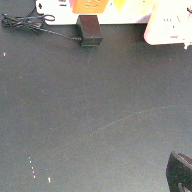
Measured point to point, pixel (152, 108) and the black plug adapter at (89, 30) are 17.3 centimetres apart.
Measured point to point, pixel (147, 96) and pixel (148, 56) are 8.4 centimetres apart.
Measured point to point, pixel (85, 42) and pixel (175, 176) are 27.9 centimetres apart.
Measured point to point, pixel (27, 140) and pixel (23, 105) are 5.3 centimetres apart.
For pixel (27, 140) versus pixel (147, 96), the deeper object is pixel (147, 96).
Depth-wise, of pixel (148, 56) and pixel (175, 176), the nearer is pixel (175, 176).
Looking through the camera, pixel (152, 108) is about 34.4 centimetres away.
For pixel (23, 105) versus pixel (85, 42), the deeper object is pixel (85, 42).
